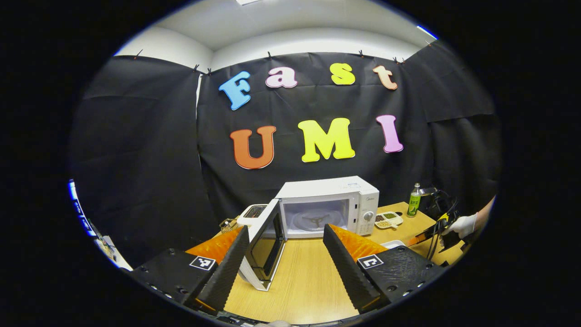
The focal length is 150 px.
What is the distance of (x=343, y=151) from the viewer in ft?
2.91

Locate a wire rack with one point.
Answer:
[227,223]

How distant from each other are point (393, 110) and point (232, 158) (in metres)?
1.22

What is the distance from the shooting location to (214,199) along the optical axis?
935mm

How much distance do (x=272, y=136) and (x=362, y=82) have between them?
84.1cm

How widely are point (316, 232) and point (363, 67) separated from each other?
1.36m

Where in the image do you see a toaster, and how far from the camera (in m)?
[254,210], 0.609 m

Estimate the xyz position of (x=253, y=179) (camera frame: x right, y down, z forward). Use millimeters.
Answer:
(-239, 120, 914)

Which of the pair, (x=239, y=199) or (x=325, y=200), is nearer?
(x=325, y=200)

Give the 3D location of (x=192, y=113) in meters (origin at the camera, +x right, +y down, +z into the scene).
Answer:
(-0.726, -0.424, 0.846)

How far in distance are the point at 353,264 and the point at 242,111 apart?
1051mm

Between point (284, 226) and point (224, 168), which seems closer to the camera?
point (284, 226)

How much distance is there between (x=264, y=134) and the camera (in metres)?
0.91

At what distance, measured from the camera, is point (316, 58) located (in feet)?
2.83

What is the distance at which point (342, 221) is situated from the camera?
590 millimetres

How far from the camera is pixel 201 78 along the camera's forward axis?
2.966ft

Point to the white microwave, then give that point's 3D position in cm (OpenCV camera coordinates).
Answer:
(327, 200), at (13.6, 15.4, 50.8)

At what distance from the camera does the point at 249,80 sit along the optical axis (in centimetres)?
90.5

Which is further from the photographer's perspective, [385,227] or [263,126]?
[263,126]

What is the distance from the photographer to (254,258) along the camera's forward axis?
0.26 metres
